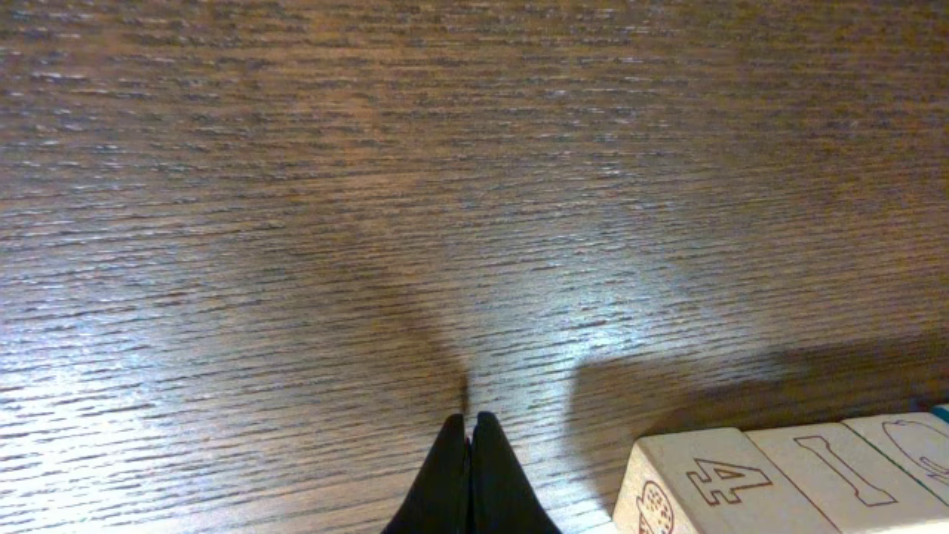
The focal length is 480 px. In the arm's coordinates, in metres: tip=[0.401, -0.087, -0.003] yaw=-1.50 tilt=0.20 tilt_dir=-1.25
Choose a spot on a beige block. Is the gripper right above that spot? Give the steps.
Beige block: at (703, 484)
Spot straight below the gripper: (466, 416)
Gap right in the image ≈ 0.049 m
Gap up in the image ≈ -0.014 m
Image right, in the arm's axes = (cos(yaw), sin(yaw)) = (cos(-1.50), sin(-1.50)) = (0.071, -0.997)
Image up, in the arm's axes = (-sin(yaw), cos(yaw)) = (0.997, 0.071)
Move = gap right × image right + gap up × image up = 0.049 × (0.071, -0.997) + (-0.014) × (0.997, 0.071) = (-0.010, -0.050) m
New position = tip + move = (0.401, -0.087) + (-0.010, -0.050) = (0.391, -0.137) m
Distance to move = √((-0.010)² + (-0.050)²) = 0.051 m
Lined up (within 0.02 m)? 0.051 ≥ 0.02, so no
